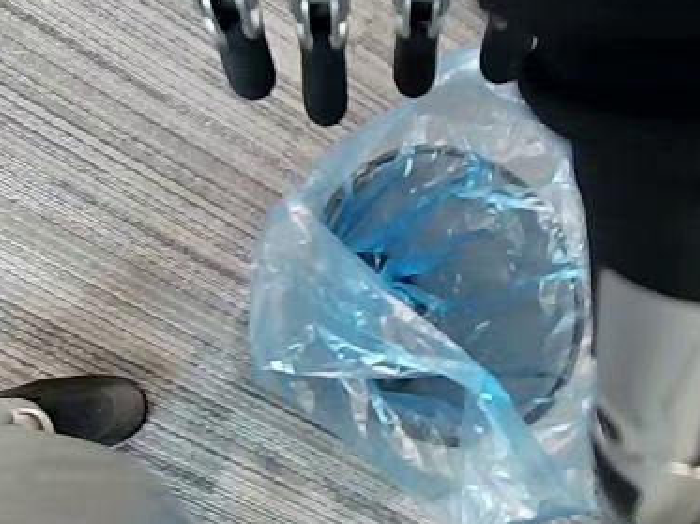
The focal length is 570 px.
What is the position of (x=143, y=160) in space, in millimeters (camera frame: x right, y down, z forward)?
(-210, -105, 587)

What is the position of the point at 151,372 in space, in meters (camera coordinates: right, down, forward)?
(-0.185, 0.102, 0.554)

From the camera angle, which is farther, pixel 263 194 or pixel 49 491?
pixel 263 194

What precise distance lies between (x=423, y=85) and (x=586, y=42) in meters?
0.134

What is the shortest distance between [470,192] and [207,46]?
14.42 inches

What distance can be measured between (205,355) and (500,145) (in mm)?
347

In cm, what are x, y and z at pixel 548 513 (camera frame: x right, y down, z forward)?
(9.8, 12.2, 28.5)

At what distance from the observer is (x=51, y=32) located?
22.95 inches

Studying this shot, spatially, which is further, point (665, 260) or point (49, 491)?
point (49, 491)

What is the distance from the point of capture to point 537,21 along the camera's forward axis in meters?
0.049

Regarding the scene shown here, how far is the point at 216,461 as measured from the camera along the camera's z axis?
0.560 m

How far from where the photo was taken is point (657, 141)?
4.5 centimetres

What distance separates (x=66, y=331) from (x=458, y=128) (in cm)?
39.6

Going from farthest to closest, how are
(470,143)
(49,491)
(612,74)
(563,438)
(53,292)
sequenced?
(53,292) → (470,143) → (563,438) → (49,491) → (612,74)

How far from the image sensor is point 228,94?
0.629 meters

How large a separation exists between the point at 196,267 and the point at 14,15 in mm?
315

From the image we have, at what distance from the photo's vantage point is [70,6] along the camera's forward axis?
1.951 feet

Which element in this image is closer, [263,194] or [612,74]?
[612,74]

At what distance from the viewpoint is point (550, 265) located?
45.1cm

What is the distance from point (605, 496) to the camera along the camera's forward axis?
0.082m

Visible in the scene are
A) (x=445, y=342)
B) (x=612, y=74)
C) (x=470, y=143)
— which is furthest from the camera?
(x=470, y=143)

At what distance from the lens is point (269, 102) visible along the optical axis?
644mm

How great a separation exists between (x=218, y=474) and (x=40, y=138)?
0.365 m
